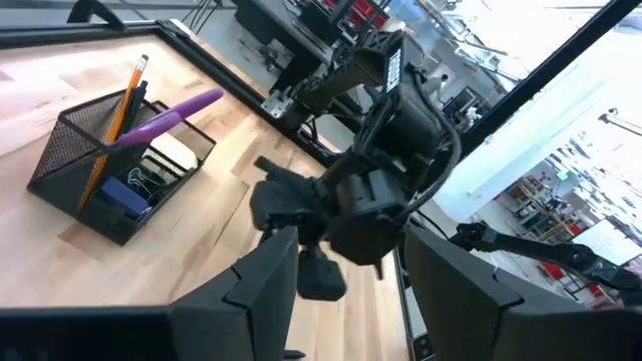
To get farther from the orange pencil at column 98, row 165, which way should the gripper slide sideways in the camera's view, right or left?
right
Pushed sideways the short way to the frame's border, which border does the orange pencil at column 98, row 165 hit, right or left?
left
